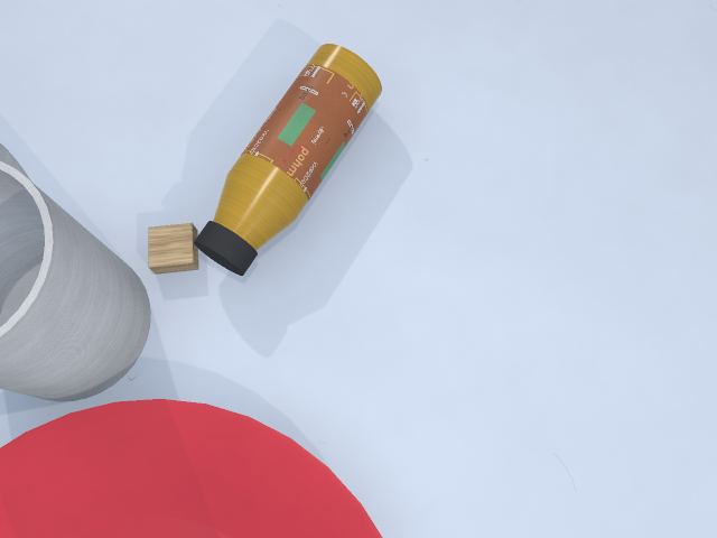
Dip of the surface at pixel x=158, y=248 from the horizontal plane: 0°
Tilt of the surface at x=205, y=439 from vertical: 66°
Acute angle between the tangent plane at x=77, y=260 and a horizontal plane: 90°
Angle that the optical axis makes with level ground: 72°
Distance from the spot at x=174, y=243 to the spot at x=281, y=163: 7.4 cm
